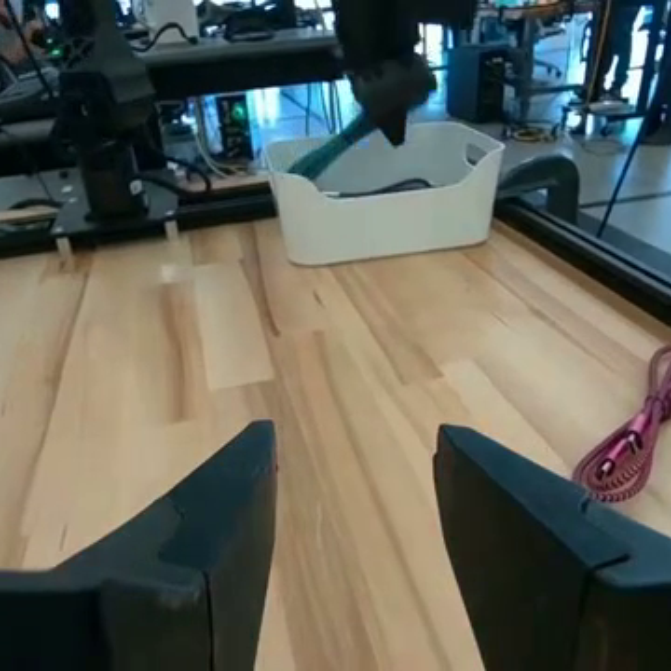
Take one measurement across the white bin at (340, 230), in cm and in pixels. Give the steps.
Actual size ≈ 18.3 cm
Edges: (276, 206), (496, 177)
Apparent size = √((496 − 276)² + (206 − 177)²) = 222 px
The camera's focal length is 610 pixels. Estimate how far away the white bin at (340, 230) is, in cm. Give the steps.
Depth = focal length × actual size / apparent size = 610 × 18.3 / 222 = 50.3 cm
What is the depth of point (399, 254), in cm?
51.9
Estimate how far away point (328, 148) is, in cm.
48.7
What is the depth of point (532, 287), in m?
0.452
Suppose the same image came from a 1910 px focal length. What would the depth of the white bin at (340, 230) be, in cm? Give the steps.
Depth = focal length × actual size / apparent size = 1910 × 18.3 / 222 = 157.4 cm
